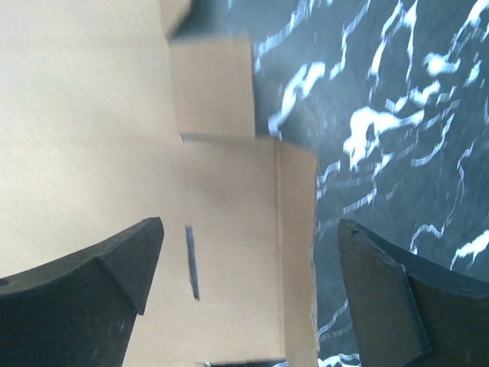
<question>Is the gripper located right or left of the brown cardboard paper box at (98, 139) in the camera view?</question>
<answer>right</answer>
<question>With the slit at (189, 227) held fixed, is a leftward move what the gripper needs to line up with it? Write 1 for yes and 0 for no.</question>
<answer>1</answer>
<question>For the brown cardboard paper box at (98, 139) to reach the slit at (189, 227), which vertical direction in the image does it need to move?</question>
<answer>down</answer>
